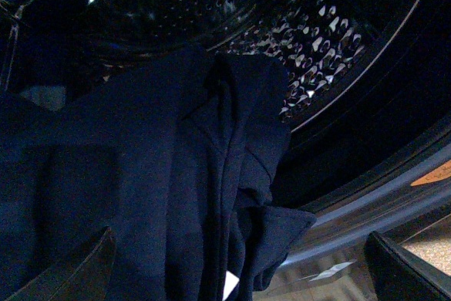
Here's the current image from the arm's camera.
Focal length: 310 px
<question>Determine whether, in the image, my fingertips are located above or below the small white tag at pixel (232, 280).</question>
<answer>above</answer>
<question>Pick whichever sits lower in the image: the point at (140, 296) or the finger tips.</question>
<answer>the point at (140, 296)</answer>
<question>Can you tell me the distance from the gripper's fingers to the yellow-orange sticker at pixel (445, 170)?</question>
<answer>approx. 22.0 cm</answer>
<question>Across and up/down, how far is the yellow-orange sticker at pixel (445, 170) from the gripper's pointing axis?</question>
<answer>17.3 cm right, 4.3 cm down</answer>
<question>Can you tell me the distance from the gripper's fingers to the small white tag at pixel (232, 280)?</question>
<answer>approx. 12.9 cm</answer>
